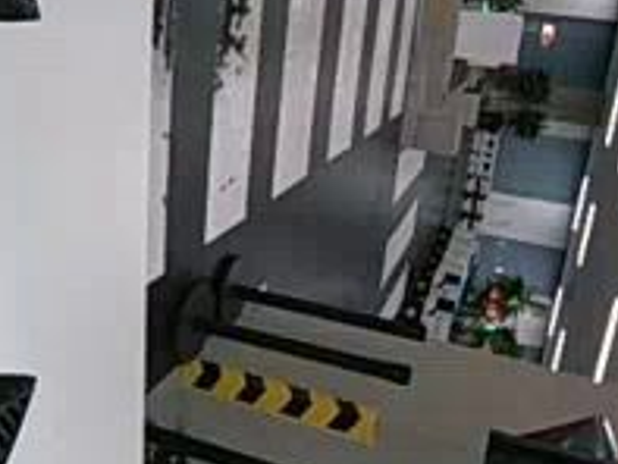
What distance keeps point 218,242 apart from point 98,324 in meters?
2.212

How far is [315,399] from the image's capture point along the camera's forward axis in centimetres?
258.9

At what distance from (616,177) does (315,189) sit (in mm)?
7880

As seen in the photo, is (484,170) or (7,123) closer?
(7,123)

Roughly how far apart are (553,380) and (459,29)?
240.45 inches

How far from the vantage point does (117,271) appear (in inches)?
26.45

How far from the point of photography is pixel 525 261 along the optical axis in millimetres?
15010

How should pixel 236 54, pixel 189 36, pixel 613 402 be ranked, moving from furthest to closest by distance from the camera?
pixel 613 402, pixel 236 54, pixel 189 36

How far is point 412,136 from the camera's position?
670.9cm

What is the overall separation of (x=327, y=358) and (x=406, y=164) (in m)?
5.025

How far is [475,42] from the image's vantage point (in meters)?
8.375

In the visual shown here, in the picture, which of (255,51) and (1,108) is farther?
(255,51)

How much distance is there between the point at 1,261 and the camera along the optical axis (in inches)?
20.11

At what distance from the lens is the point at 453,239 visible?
13455 millimetres

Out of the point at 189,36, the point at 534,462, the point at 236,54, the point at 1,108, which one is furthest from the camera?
the point at 236,54

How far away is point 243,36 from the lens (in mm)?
2654

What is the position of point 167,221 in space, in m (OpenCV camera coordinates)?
(-0.500, -0.041, 2.386)

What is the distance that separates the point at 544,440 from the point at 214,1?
1748 millimetres

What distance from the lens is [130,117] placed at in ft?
2.082

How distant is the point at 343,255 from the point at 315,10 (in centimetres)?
225.7

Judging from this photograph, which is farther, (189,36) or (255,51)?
(255,51)

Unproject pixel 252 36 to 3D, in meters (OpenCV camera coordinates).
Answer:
(-0.234, -0.805, 2.742)

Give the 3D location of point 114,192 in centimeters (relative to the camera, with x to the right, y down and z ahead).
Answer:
(-18.5, -3.8, 63.9)
